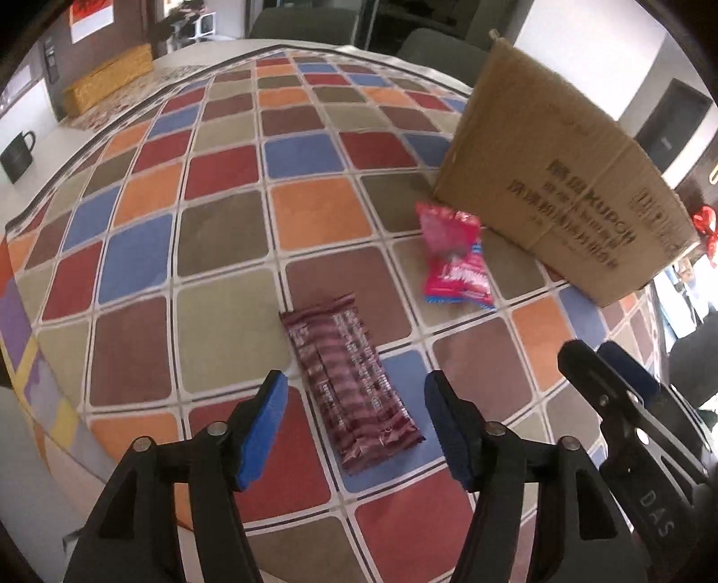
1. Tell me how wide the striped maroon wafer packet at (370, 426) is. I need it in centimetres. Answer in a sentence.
The real width of the striped maroon wafer packet at (370, 426) is roughly 4.0 centimetres.
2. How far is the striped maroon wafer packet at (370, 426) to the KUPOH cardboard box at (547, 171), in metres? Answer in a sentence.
From the striped maroon wafer packet at (370, 426) to the KUPOH cardboard box at (547, 171) it is 0.203 metres.
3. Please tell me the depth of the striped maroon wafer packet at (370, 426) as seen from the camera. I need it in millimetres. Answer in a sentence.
Looking through the camera, the striped maroon wafer packet at (370, 426) is about 133 millimetres away.
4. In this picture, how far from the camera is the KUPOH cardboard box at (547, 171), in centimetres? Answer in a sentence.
The z-distance from the camera to the KUPOH cardboard box at (547, 171) is 14.3 centimetres.
